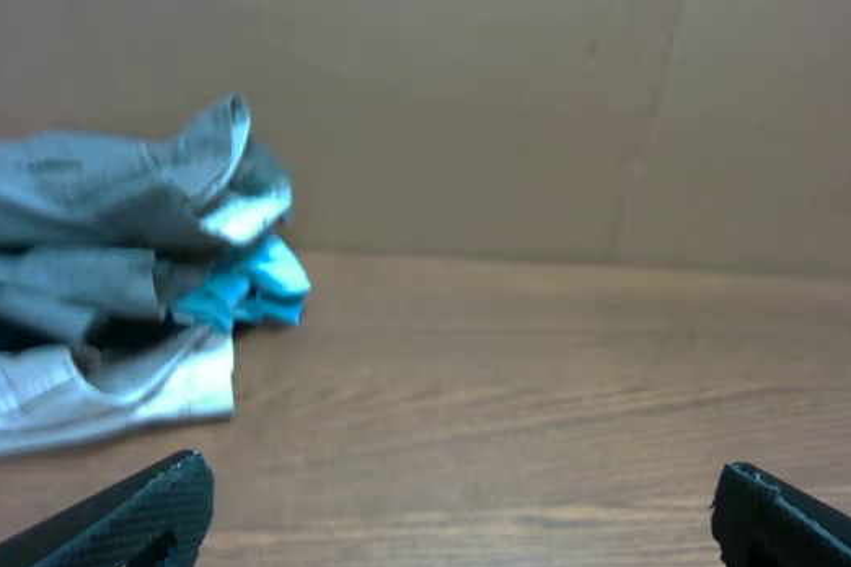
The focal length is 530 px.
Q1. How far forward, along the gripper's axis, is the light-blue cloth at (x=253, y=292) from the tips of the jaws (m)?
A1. 0.327 meters.

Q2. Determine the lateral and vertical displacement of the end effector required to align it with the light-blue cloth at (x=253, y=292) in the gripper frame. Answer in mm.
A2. Left 178 millimeters, then down 121 millimeters.

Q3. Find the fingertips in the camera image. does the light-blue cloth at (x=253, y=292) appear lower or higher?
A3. Higher.

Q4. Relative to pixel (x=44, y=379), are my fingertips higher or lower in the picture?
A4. Lower.

